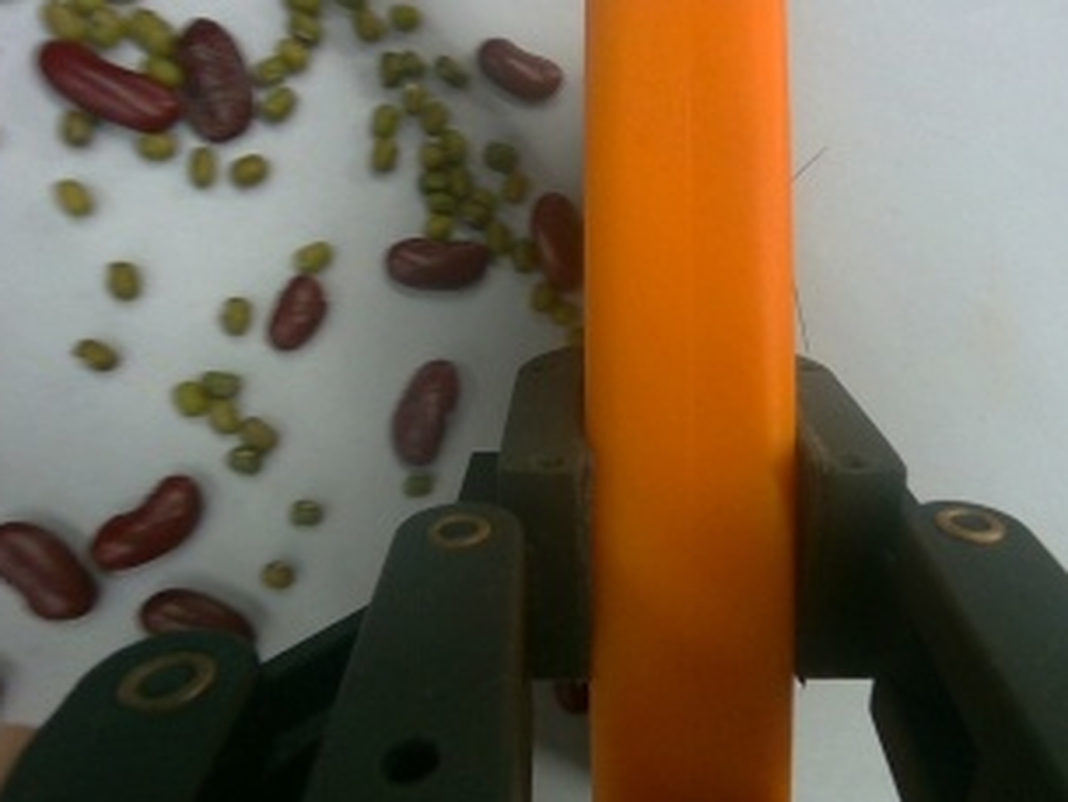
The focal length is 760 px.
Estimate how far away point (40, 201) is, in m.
0.101
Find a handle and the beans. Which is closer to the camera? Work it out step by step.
Handle: at (688, 264), depth ≈ 6.8 cm
Beans: at (134, 527), depth ≈ 10.1 cm
Comparison: 6.8 < 10.1
Closer to the camera: handle
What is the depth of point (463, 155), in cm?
12.4
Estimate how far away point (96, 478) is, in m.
0.102
